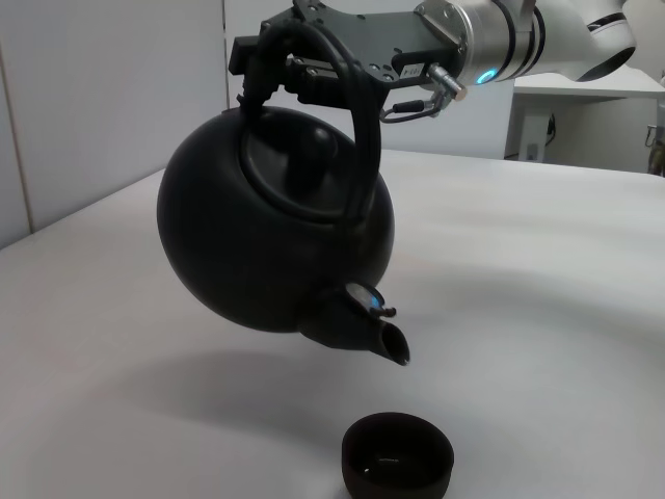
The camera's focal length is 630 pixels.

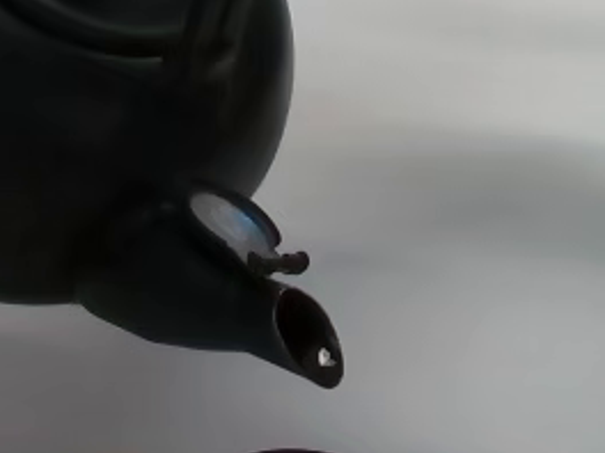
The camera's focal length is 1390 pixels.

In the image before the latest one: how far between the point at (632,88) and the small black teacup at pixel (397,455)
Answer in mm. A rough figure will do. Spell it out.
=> one thousand six hundred twenty millimetres
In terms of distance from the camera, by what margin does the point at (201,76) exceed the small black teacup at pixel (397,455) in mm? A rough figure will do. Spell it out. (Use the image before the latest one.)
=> five hundred twenty millimetres
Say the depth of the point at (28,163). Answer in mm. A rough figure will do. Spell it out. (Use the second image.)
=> two hundred sixty-five millimetres
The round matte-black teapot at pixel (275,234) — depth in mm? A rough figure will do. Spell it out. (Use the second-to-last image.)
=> two hundred eighty-one millimetres
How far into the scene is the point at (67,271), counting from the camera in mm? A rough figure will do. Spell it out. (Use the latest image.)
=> two hundred seventy-eight millimetres
